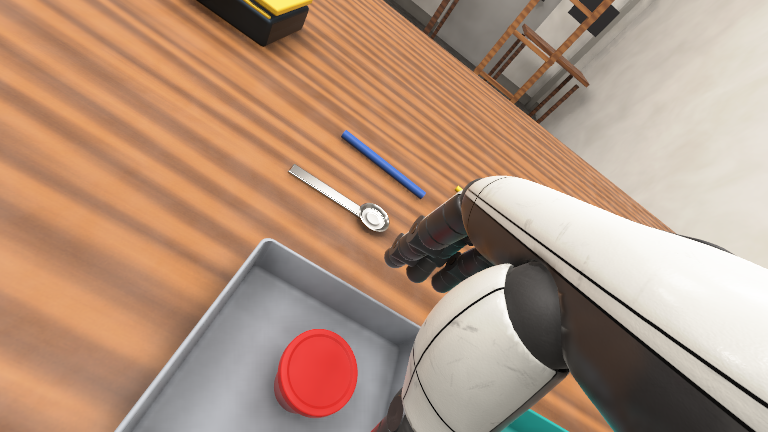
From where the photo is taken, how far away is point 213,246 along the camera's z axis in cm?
34.9

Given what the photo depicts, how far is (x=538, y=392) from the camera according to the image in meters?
0.096

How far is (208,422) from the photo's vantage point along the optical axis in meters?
0.260

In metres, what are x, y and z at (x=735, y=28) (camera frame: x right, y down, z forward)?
(2.628, -1.402, 2.458)

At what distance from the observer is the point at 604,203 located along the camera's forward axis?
3.907 ft

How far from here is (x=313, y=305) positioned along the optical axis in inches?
14.34

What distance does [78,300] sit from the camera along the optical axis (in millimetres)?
266

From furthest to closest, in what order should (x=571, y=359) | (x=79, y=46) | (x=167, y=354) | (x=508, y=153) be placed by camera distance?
1. (x=508, y=153)
2. (x=79, y=46)
3. (x=167, y=354)
4. (x=571, y=359)

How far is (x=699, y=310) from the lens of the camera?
0.208 feet

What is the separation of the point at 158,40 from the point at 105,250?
35.6 centimetres

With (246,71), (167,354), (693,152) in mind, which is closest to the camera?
(167,354)

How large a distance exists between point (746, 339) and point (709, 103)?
323.0cm

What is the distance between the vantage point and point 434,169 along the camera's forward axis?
0.690m

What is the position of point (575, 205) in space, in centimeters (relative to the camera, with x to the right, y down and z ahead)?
(6.2, -0.3, 10.6)

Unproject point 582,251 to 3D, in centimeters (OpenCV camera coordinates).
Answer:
(5.3, 0.9, 8.8)

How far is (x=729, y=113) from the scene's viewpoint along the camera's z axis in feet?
6.925

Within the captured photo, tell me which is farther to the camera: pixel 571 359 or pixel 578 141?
pixel 578 141

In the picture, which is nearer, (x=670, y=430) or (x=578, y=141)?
(x=670, y=430)

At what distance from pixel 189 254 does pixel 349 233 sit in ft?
0.646

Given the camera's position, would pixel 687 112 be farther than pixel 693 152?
Yes

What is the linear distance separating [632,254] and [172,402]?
1.038 ft

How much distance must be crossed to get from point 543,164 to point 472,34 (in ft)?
12.967

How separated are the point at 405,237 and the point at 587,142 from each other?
3.692 metres
